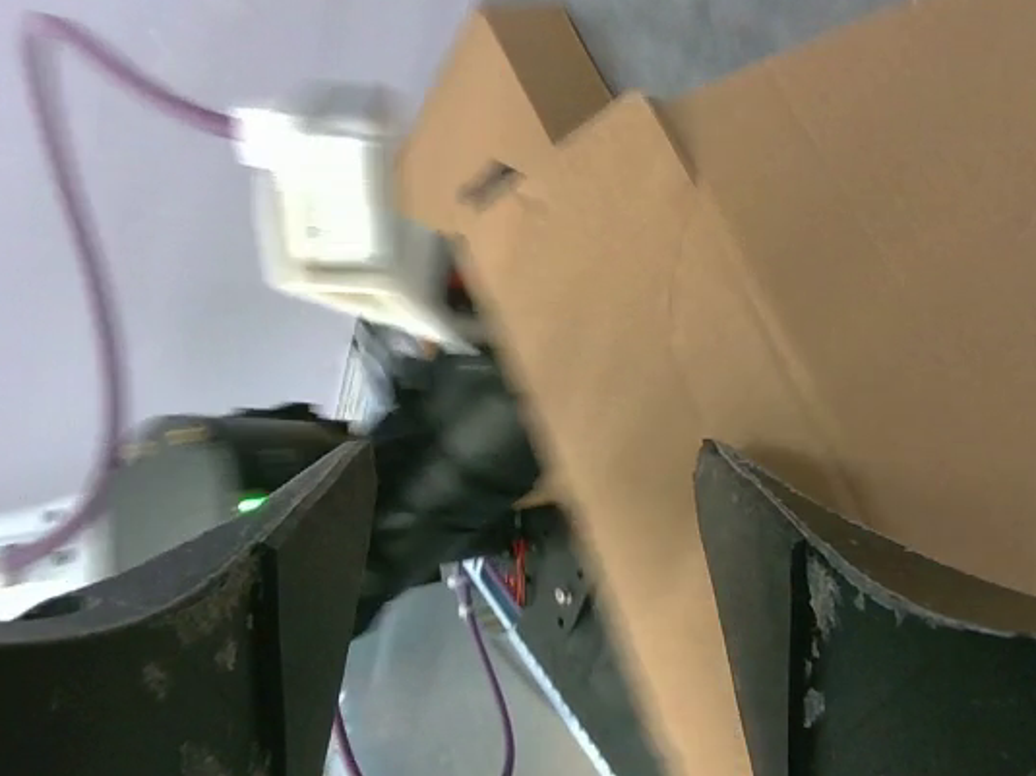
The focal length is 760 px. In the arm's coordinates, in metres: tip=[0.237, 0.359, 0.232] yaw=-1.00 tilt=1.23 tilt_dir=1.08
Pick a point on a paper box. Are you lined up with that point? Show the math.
Paper box: pixel (868, 264)
Going straight down, the gripper lands at: (1020, 440)
Error right in the image ≈ 0.041 m (measured parallel to the ground, though from here the point appears left of the landing spot)
Error up in the image ≈ 0.038 m
Image right, in the arm's axes = (cos(yaw), sin(yaw)) = (cos(-1.00), sin(-1.00)) = (0.540, -0.841)
Image up, in the arm's axes = (-sin(yaw), cos(yaw)) = (0.841, 0.540)
Move = error right × image right + error up × image up = 0.041 × (0.540, -0.841) + 0.038 × (0.841, 0.540) = (0.054, -0.014) m
New position = tip + move = (0.237, 0.359) + (0.054, -0.014) = (0.291, 0.345) m
Length of the move = √(0.054² + (-0.014)²) = 0.056 m
Lined up (within 0.02 m)? 0.056 ≥ 0.02, so no
